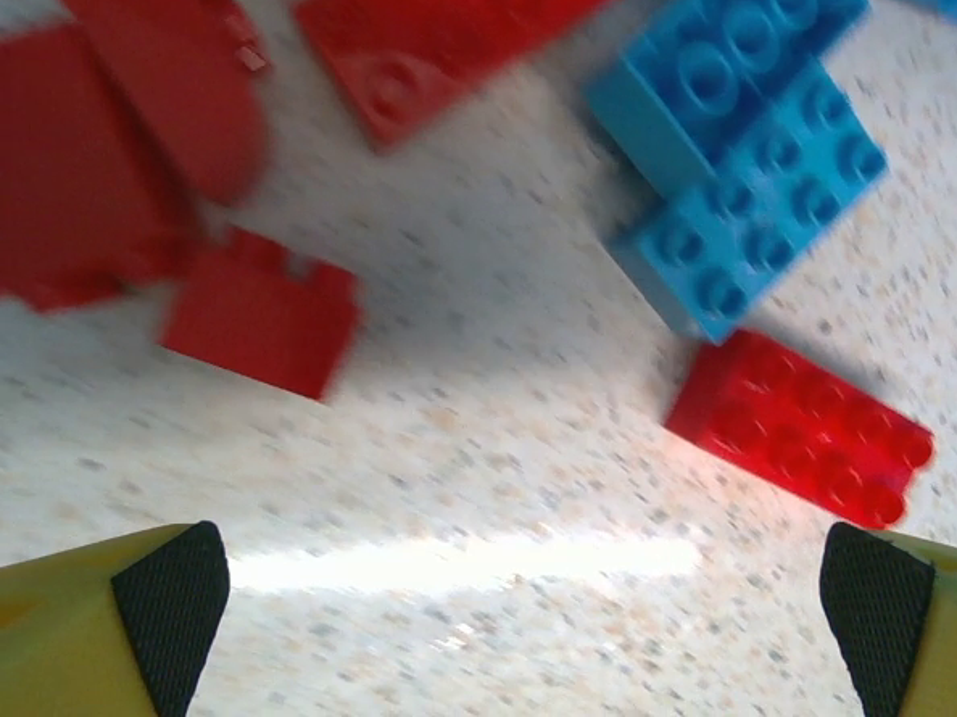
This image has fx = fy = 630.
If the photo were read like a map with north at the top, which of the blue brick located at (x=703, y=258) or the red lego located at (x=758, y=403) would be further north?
The blue brick.
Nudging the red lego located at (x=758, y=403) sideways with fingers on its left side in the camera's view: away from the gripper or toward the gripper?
Away from the gripper.
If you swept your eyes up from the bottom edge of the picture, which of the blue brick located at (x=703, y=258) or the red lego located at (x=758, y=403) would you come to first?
The red lego.
